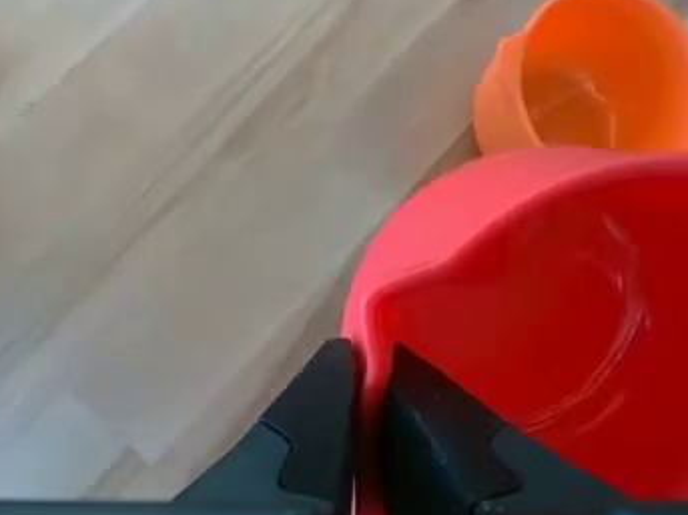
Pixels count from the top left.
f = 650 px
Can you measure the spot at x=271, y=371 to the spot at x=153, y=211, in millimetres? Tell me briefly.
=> ~81 mm
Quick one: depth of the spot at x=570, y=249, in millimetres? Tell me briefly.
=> Roughly 136 mm from the viewpoint.
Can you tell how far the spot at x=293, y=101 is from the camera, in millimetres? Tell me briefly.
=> Somewhere near 279 mm.
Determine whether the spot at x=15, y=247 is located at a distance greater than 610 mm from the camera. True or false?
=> False
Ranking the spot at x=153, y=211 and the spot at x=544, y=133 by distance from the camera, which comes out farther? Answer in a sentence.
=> The spot at x=544, y=133 sits farther back.
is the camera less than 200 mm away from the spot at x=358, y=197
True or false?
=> False
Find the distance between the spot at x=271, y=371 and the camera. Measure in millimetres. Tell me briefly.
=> Roughly 266 mm from the viewpoint.
